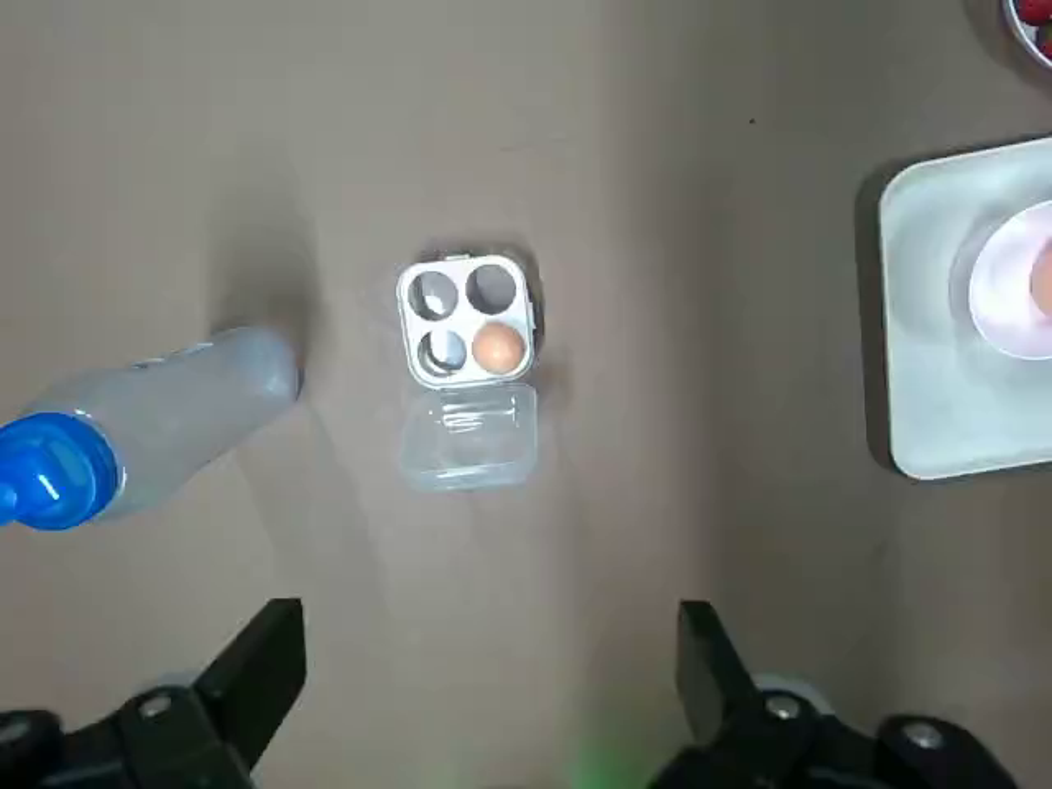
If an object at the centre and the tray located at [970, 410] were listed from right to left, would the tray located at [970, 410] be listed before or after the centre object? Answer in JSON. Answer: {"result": "before"}
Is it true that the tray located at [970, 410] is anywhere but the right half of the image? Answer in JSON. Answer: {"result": "no"}
